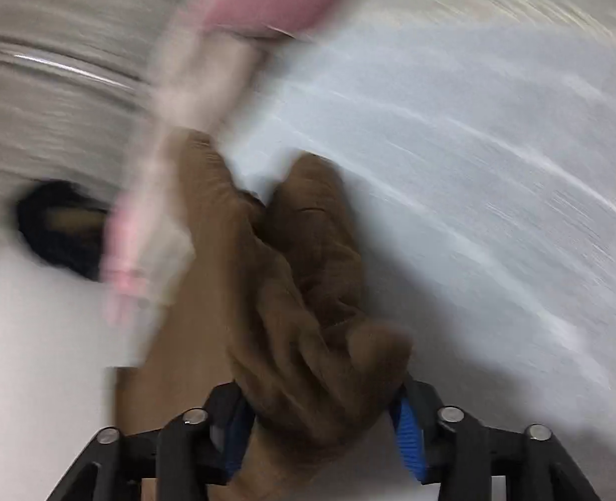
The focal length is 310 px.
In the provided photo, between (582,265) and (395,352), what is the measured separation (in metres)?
0.11

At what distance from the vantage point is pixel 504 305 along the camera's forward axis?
0.435 ft

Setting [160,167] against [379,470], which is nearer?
[379,470]

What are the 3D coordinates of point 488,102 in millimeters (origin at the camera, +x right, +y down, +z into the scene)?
(126, -110, 175)

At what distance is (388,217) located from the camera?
21.5 cm

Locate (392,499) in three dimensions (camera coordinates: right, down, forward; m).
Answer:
(0.045, 0.134, 0.122)

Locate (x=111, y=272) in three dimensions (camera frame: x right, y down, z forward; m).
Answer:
(-0.741, 0.065, 0.991)

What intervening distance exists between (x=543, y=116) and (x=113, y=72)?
2.33 meters

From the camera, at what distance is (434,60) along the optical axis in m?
0.23

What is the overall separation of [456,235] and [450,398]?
0.09 metres

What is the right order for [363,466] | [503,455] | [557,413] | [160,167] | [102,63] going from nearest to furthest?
1. [503,455]
2. [557,413]
3. [363,466]
4. [160,167]
5. [102,63]

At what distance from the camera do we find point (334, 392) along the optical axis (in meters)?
0.09

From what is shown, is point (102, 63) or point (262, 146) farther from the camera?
point (102, 63)

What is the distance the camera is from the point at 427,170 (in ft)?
0.66

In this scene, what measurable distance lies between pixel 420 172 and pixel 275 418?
0.604 ft

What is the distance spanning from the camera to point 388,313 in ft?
0.61

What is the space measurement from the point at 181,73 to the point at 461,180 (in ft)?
2.46

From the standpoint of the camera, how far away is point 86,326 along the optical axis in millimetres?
1565

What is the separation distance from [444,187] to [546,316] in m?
0.11

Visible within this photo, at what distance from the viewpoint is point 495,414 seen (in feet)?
0.38

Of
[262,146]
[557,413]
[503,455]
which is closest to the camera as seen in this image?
[503,455]

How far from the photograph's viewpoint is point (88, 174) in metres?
1.81
